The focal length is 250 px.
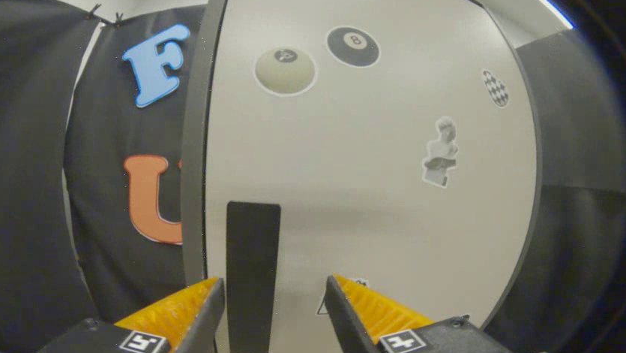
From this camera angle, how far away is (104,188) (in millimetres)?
592

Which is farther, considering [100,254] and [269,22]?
[100,254]

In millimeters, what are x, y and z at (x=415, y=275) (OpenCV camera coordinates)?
(91, 92, 181)

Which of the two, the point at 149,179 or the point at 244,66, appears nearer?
the point at 244,66

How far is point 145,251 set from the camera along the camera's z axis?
618 millimetres

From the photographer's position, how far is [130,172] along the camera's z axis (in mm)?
621

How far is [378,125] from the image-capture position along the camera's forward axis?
0.552ft

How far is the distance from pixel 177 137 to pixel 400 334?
769 millimetres

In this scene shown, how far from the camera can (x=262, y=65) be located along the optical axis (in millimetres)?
153

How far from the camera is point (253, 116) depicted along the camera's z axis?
154 millimetres

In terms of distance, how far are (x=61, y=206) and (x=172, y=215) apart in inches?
18.13

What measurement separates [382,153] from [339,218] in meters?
0.060

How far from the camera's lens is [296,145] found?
15.9 cm

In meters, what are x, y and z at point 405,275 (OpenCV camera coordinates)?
(0.081, 0.090, 0.179)

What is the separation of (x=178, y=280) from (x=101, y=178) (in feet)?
1.549

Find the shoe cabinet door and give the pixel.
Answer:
(380,212)

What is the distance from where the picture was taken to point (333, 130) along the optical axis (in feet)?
0.534
